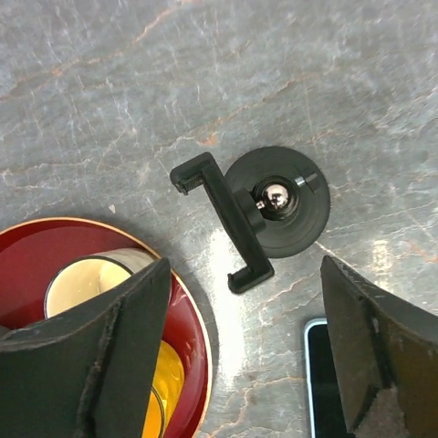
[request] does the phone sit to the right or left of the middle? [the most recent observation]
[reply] right
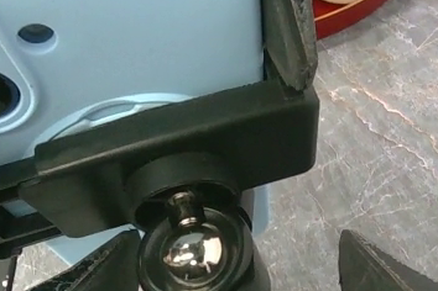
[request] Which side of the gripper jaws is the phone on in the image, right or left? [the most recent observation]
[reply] left
